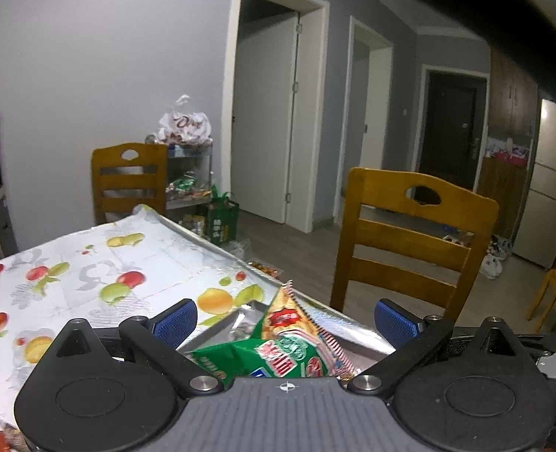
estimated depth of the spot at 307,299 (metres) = 0.36
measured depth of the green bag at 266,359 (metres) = 0.18
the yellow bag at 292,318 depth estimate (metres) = 0.22
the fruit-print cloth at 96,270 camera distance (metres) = 0.43
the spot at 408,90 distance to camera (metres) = 3.17
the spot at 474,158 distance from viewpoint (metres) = 3.02
